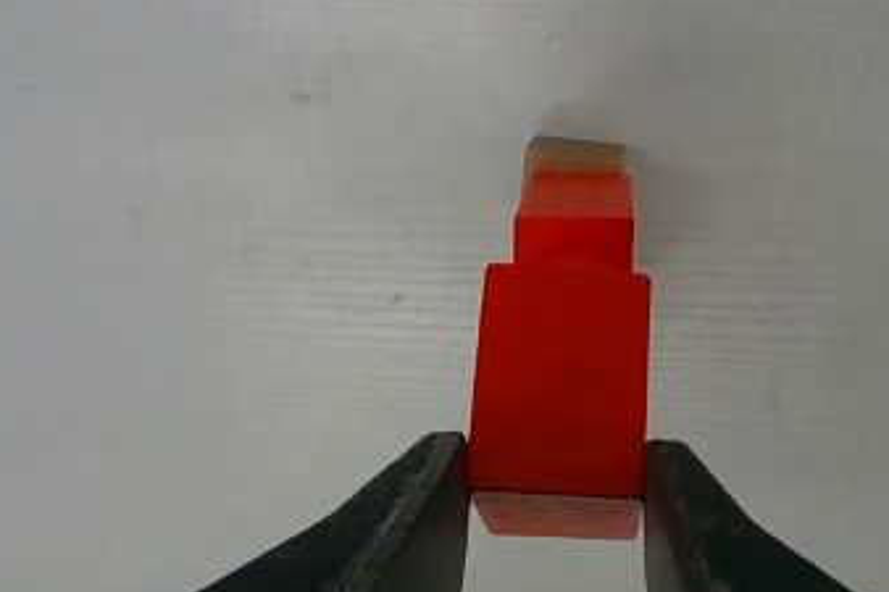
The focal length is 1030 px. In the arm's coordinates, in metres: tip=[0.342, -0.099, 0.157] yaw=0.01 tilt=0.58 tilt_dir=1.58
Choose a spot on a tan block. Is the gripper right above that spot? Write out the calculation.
Tan block: pixel (577, 159)
Going straight down, the gripper lands at: (556, 459)
Gap right in the picture ≈ 0.000 m
Gap up in the picture ≈ 0.027 m
Picture right, in the arm's axes = (cos(yaw), sin(yaw)) = (cos(0.01), sin(0.01)) = (1.000, 0.010)
Picture up, in the arm's axes = (-sin(yaw), cos(yaw)) = (-0.010, 1.000)
Move = gap right · picture right + gap up · picture up = 0.000 · (1.000, 0.010) + 0.027 · (-0.010, 1.000) = (0.000, 0.027) m
New position = tip + move = (0.342, -0.099) + (0.000, 0.027) = (0.342, -0.072) m
Distance to move = √(0.000² + 0.027²) = 0.027 m
Lined up (within 0.02 m)? 0.027 ≥ 0.02, so no
